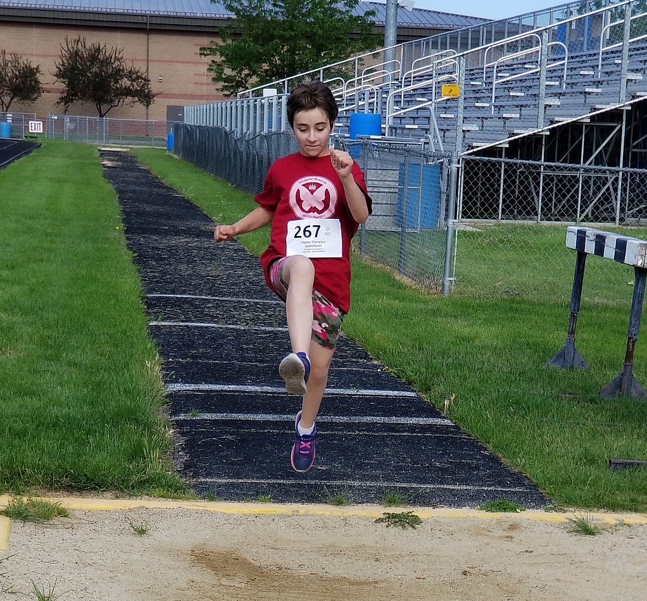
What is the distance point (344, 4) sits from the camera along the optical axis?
4375 centimetres

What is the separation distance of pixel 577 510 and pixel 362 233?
31.5ft

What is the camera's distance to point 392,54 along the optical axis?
82.8 feet

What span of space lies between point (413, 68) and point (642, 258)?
22691mm

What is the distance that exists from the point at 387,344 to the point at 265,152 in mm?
14359

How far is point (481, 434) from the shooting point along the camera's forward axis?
5.91 m

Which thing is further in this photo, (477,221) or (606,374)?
(477,221)

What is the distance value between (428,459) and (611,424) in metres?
1.37

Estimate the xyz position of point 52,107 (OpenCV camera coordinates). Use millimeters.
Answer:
(-18236, -12960, 69309)

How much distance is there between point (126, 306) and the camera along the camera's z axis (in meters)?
9.37

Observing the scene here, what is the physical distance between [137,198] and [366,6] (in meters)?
56.1

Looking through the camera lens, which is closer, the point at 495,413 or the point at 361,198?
the point at 361,198

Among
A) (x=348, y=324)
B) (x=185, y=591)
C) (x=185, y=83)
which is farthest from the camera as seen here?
(x=185, y=83)

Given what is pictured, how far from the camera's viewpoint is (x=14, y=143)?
161ft

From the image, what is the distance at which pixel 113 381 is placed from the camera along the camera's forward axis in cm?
654

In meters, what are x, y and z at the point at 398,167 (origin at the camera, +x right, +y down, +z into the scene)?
(1.13, -2.00, 15.44)

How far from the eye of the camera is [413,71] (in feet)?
84.4

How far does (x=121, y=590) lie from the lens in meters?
3.68

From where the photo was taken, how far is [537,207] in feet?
66.5

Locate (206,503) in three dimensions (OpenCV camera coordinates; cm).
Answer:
(-54, 93, 468)

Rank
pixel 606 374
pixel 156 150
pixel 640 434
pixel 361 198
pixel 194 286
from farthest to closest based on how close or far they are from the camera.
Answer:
1. pixel 156 150
2. pixel 194 286
3. pixel 606 374
4. pixel 640 434
5. pixel 361 198

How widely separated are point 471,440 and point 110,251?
8.25 meters

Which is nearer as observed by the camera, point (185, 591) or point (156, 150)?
point (185, 591)
